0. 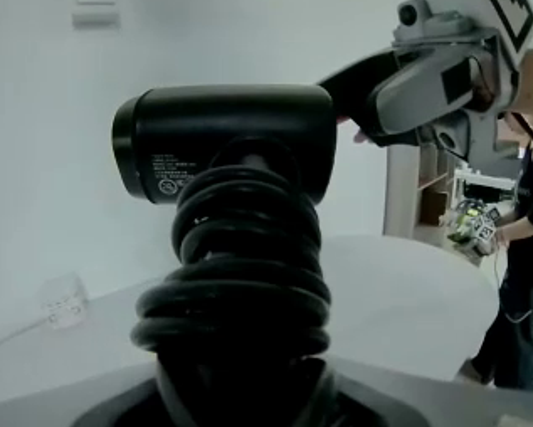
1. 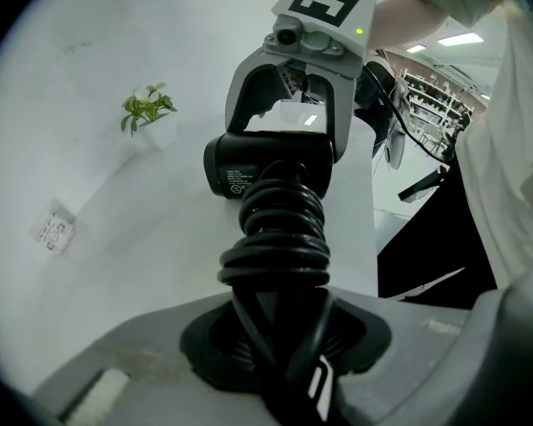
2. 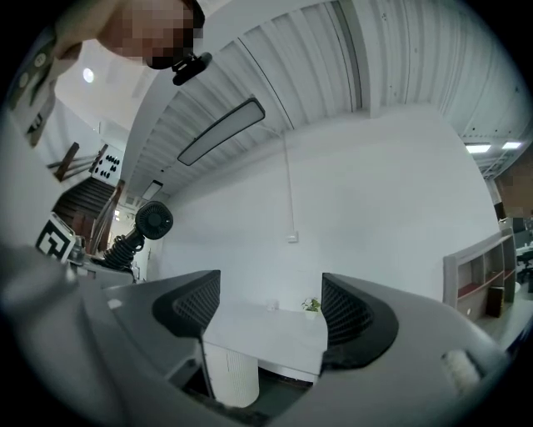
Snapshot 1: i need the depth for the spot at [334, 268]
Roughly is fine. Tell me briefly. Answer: The spot at [334, 268] sits 113 mm from the camera.
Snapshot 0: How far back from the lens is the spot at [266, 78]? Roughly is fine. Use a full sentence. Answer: Along the camera's viewing axis, the spot at [266, 78] is 581 mm out.
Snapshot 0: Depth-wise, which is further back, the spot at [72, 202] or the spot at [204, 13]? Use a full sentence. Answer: Of the spot at [72, 202] and the spot at [204, 13], the more distant from the viewpoint is the spot at [204, 13].
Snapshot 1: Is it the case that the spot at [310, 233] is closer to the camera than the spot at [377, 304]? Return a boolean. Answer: False
